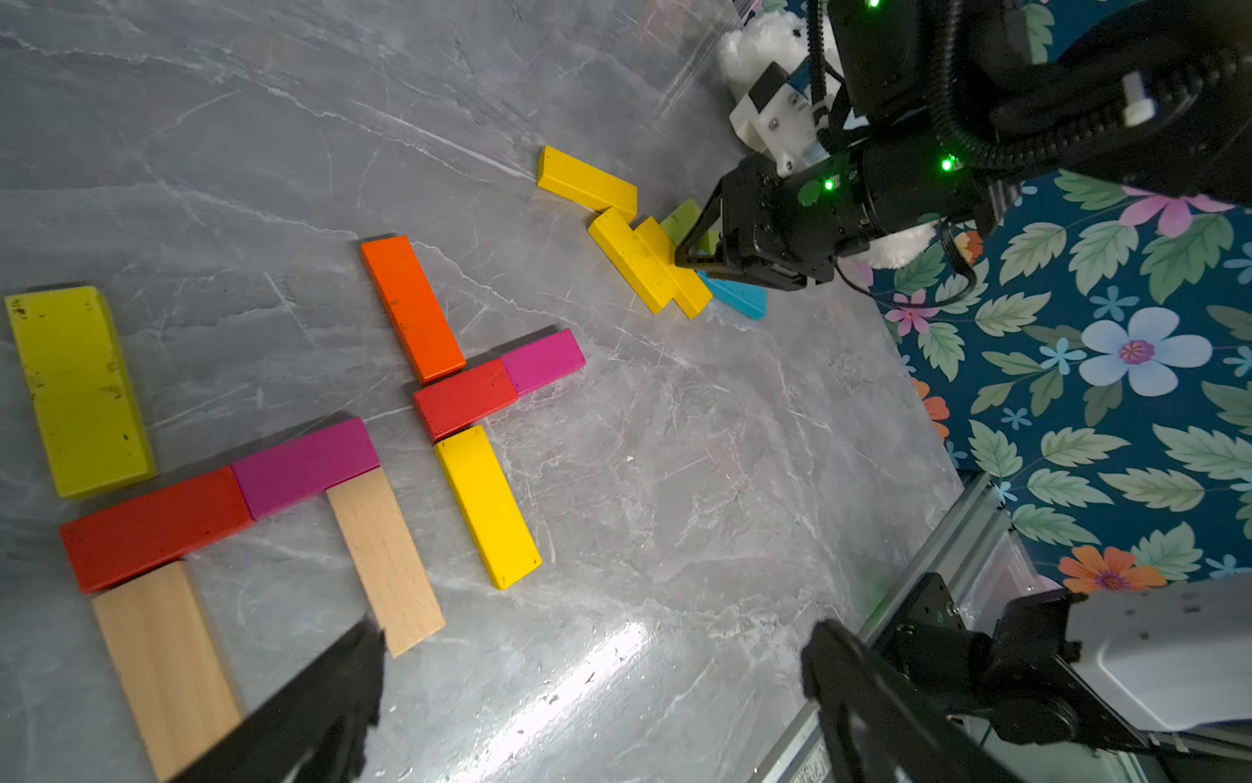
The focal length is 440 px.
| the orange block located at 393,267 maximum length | 0.092 m |
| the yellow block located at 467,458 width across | 0.030 m |
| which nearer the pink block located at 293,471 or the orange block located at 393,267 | The pink block |
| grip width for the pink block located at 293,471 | 0.030 m |
